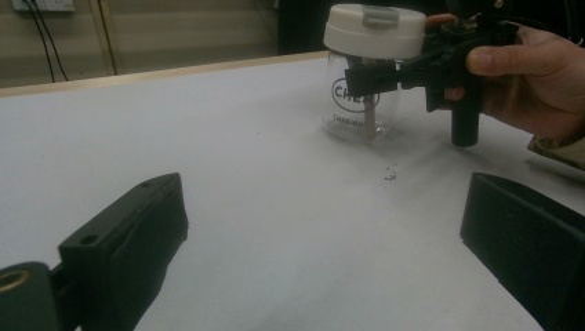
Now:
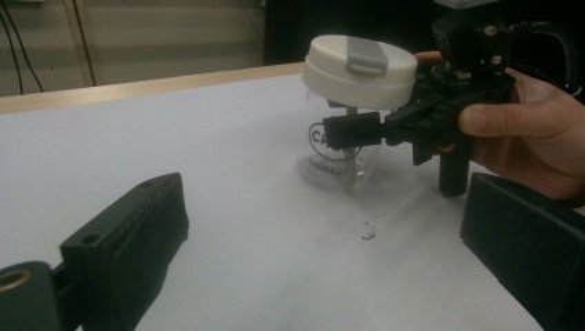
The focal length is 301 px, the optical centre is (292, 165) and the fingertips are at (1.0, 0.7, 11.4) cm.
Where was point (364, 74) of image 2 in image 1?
[378, 26]
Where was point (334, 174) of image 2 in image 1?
[356, 125]
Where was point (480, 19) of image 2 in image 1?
out of view
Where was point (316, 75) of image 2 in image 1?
[337, 33]
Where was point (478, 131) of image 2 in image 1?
[484, 70]
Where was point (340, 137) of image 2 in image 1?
[360, 84]
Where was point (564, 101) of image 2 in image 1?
[565, 42]
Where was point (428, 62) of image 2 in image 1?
[438, 24]
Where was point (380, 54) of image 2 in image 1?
[391, 10]
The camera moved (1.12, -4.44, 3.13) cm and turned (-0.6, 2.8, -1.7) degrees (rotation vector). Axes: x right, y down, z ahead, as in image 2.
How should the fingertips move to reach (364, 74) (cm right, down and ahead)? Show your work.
Same point in image 1: (378, 26)
Lens distortion: small
Without the rotation = (378, 26) rotated by (0.6, -2.8, 1.7) degrees = (367, 26)
Parallax in y = 26 − 74 = -48 px
Pixels from centre = 26 − 165 = -139 px
Depth = (focal length × move down − pixels from centre × move ahead) ÷ parallax = (301 × (-4.44) − (-139) × 3.13) ÷ (-48) = (-1336.44 − (-435.07)) ÷ (-48) = -901.37 ÷ (-48) = 18.8 cm
Right of the camera = (x − centre x) × depth ÷ focal length = (364 − 292) × 18.8 ÷ 301 = 4.5 cm
Down from the camera = (y − centre y) × depth ÷ focal length = (74 − 165) × 18.8 ÷ 301 = -5.7 cm
From the fingertips = (right, down, depth) − fingertips = (4.5, -5.7, 18.8) − (1.0, 0.7, 11.4) = (3.5, -6.4, 7.4) cm
Is that point where the fingertips would close? no
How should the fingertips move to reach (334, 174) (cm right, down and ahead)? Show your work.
Same point in image 1: (356, 125)
Lens distortion: small
Without the rotation = (356, 125) rotated by (0.6, -2.8, 1.7) degrees = (342, 124)
Parallax in y = 124 − 174 = -50 px
Pixels from centre = 124 − 165 = -41 px
Depth = (focal length × move down − pixels from centre × move ahead) ÷ parallax = (301 × (-4.44) − (-41) × 3.13) ÷ (-50) = (-1336.44 − (-128.33)) ÷ (-50) = -1208.11 ÷ (-50) = 24.2 cm
Right of the camera = (x − centre x) × depth ÷ focal length = (334 − 292) × 24.2 ÷ 301 = 3.4 cm
Down from the camera = (y − centre y) × depth ÷ focal length = (174 − 165) × 24.2 ÷ 301 = 0.7 cm
From the fingertips = (right, down, depth) − fingertips = (3.4, 0.7, 24.2) − (1.0, 0.7, 11.4) = (2.4, 0.0, 12.8) cm
Is that point where the fingertips would close? no
